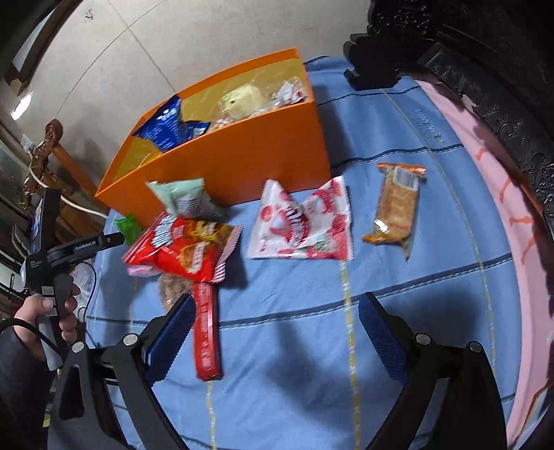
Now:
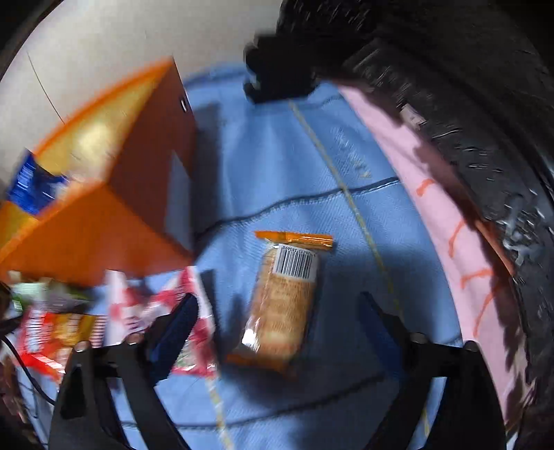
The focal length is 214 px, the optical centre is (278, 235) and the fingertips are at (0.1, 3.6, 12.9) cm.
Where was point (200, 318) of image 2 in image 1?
[340, 214]
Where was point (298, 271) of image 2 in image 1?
[407, 183]
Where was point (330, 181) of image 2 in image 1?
[418, 142]
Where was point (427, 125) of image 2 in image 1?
[479, 108]
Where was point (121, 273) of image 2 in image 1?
[277, 182]
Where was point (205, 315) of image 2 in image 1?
[345, 212]
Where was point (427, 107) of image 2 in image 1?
[478, 94]
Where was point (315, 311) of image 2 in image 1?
[416, 214]
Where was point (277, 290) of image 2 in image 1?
[396, 192]
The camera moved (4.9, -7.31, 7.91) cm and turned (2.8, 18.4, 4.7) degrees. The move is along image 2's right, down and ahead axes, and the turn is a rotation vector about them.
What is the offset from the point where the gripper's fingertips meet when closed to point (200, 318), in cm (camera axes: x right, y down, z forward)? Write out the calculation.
In image 1: (340, 214)
Lens distortion: too large to triangulate
Estimated depth ≈ 13.8 cm
Right of the camera ≈ -5.6 cm
Down from the camera ≈ 6.0 cm
From the fingertips = (right, down, depth) - fingertips = (-5.6, 6.0, 13.8) - (0.1, 3.6, 12.9) = (-5.7, 2.4, 0.9) cm
Is that point where the fingertips would close? no
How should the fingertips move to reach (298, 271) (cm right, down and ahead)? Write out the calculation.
In image 1: (407, 183)
Lens distortion: too large to triangulate
Estimated depth ≈ 13.5 cm
Right of the camera = (x - centre x) × depth / focal length = (298 - 278) × 13.5 / 214 = 1.3 cm
Down from the camera = (y - centre y) × depth / focal length = (271 - 235) × 13.5 / 214 = 2.3 cm
From the fingertips = (right, down, depth) - fingertips = (1.3, 2.3, 13.5) - (0.1, 3.6, 12.9) = (1.2, -1.3, 0.6) cm
Is that point where the fingertips would close? maybe
